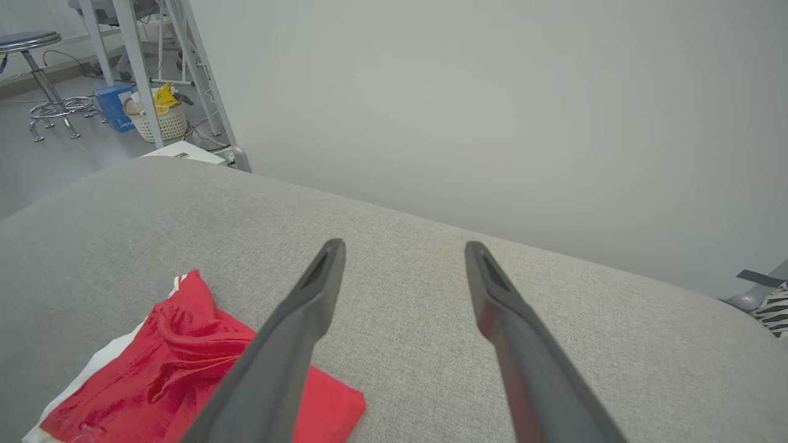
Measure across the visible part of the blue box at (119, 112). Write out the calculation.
True span ≈ 22.7 cm
Edge pixels: (111, 86), (125, 131)
Span in the image = √((125 − 111)² + (131 − 86)²) = 47 px
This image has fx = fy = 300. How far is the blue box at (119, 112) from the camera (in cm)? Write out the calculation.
Depth = focal length × true span ÷ span in the image = 300 × 22.7 ÷ 47 = 144.9 cm
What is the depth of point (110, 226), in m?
0.414
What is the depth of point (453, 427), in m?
0.237
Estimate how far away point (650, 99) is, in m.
0.396
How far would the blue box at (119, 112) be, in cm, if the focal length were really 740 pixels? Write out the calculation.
Depth = focal length × true span ÷ span in the image = 740 × 22.7 ÷ 47 = 357.4 cm
